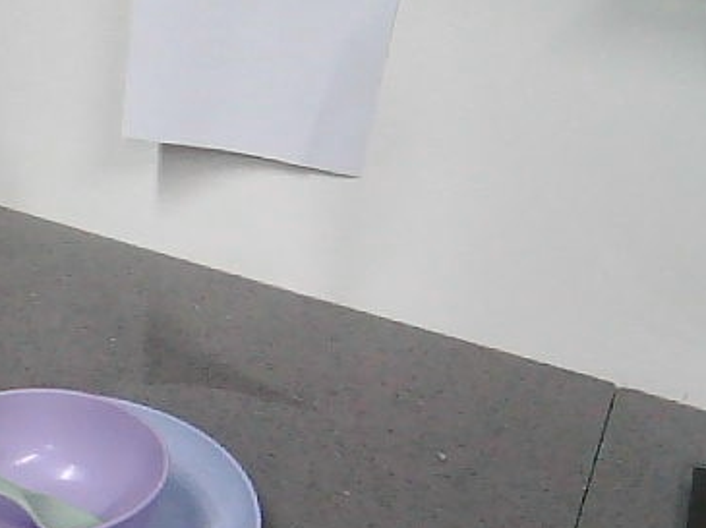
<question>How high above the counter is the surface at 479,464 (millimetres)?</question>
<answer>It's 0 millimetres up.</answer>
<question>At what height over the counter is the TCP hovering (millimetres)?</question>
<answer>The tips are 263 millimetres up.</answer>
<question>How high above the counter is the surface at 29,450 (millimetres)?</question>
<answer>Its height is 27 millimetres.</answer>
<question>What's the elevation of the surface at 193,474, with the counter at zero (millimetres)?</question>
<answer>Its height is 16 millimetres.</answer>
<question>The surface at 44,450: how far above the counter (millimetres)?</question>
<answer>It's 27 millimetres up.</answer>
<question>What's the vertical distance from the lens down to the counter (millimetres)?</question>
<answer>The camera is at 349 millimetres.</answer>
